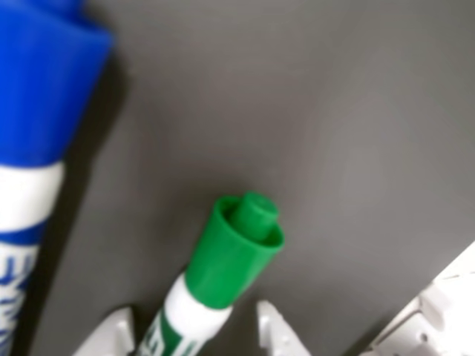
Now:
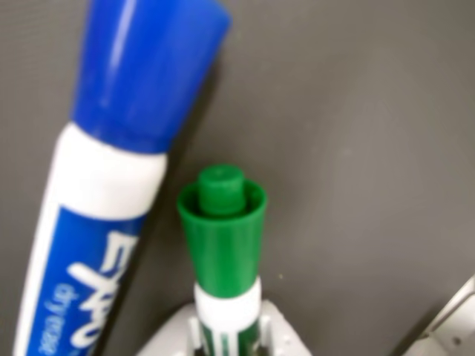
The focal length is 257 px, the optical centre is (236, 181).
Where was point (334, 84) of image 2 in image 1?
[252, 99]
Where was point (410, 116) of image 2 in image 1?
[338, 135]
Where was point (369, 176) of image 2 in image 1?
[295, 194]
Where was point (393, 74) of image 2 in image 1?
[318, 91]
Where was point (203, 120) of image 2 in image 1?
[100, 129]
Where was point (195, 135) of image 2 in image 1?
[92, 145]
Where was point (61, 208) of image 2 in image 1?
out of view
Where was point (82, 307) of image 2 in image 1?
out of view
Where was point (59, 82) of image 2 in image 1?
out of view
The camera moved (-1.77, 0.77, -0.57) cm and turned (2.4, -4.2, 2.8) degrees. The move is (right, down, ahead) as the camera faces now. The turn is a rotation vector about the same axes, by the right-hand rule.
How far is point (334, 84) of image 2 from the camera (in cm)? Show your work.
Same point in image 1: (252, 99)
Lens distortion: small
Without the rotation = (252, 99) rotated by (-2.4, 4.2, -2.8) degrees = (267, 109)
Disparity in x = 267 - 334 = -67 px
Pixels from centre = 267 - 236 = 31 px
Depth = (focal length * move right - pixels from centre * move ahead) / disparity = (257 * (-1.77) - 31 * (-0.57)) / (-67) = (-454.89 - (-17.67)) / (-67) = -437.22 / (-67) = 6.5 cm
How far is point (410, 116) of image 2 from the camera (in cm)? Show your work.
Same point in image 1: (338, 135)
Lens distortion: small
Without the rotation = (338, 135) rotated by (-2.4, 4.2, -2.8) degrees = (357, 139)
Disparity in x = 357 - 410 = -53 px
Pixels from centre = 357 - 236 = 121 px
Depth = (focal length * move right - pixels from centre * move ahead) / disparity = (257 * (-1.77) - 121 * (-0.57)) / (-53) = (-454.89 - (-68.97)) / (-53) = -385.92 / (-53) = 7.3 cm
